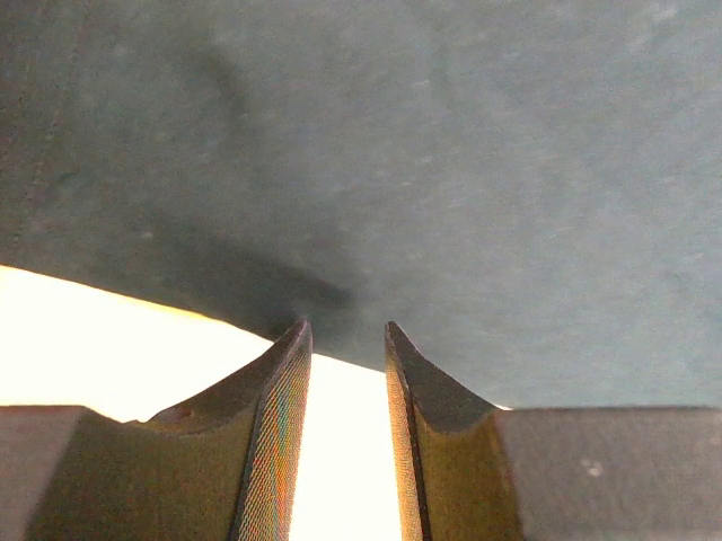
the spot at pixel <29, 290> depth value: 0.128 m
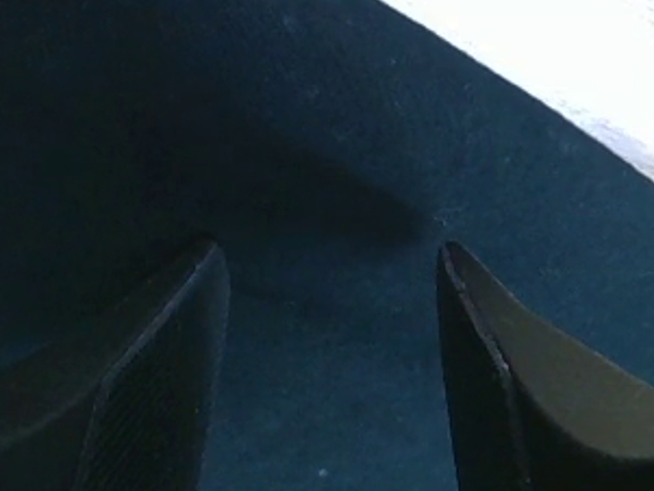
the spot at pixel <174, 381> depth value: 0.119 m
